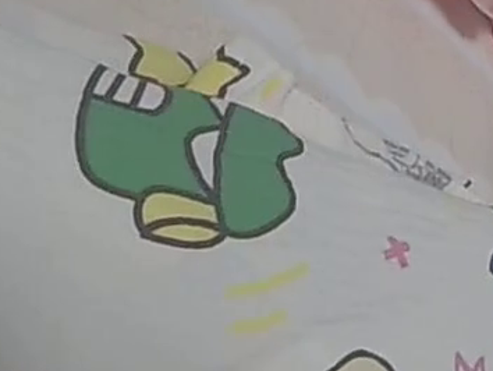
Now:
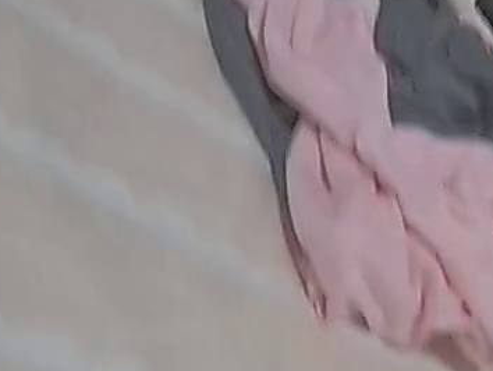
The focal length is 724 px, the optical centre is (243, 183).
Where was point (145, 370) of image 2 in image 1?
out of view
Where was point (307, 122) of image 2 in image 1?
out of view
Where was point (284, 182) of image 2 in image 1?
out of view
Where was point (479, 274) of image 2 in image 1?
out of view
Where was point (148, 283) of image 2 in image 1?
out of view
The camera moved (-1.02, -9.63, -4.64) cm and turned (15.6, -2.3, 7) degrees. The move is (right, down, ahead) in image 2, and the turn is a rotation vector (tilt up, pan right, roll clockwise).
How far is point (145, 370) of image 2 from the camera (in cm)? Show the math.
Match in image 1: out of view, so can't triangulate
Depth by eye ~ 25.0 cm
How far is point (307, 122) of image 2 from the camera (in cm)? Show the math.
Match in image 1: out of view, so can't triangulate
Depth by eye ~ 37.5 cm
